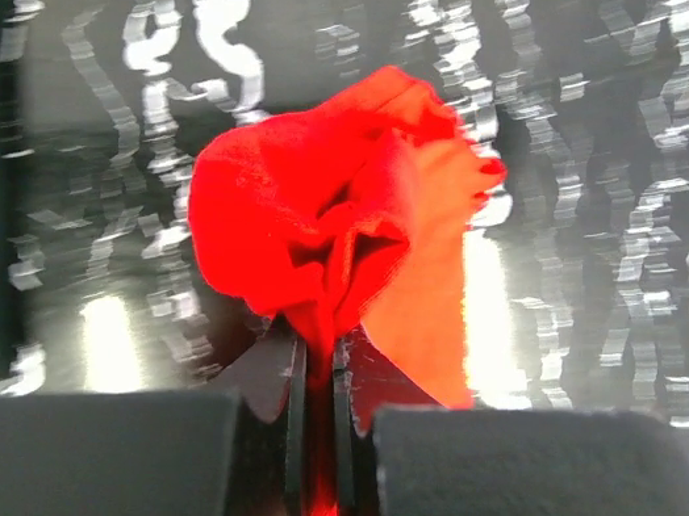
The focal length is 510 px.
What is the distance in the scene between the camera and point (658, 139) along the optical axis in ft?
1.158

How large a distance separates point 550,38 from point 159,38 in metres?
0.237

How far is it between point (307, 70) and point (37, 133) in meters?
0.146

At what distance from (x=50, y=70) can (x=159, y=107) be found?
0.182ft

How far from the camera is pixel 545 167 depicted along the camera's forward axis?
0.333 m

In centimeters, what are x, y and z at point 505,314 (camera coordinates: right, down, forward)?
(10.5, 3.7, 33.9)

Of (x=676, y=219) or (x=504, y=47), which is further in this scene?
(x=676, y=219)

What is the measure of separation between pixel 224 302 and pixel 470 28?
220 mm

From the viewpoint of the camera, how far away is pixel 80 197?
265mm

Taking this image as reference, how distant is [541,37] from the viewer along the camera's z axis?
32.2cm

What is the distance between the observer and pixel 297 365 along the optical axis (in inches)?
3.79

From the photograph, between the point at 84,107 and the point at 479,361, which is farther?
the point at 479,361

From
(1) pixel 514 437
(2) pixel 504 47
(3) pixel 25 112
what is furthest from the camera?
(2) pixel 504 47

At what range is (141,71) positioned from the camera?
0.868ft

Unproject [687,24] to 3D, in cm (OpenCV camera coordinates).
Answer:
(23.3, -15.9, 34.8)

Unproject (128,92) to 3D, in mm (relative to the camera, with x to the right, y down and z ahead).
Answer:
(-114, -87, 264)

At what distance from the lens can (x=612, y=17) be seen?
0.333 meters

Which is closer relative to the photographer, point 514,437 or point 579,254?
point 514,437

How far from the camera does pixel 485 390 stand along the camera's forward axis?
34.2 cm

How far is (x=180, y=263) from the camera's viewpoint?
0.282m

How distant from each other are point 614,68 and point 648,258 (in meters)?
0.132

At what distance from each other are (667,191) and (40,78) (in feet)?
1.306

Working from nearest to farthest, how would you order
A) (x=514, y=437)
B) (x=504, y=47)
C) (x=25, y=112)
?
(x=514, y=437)
(x=25, y=112)
(x=504, y=47)
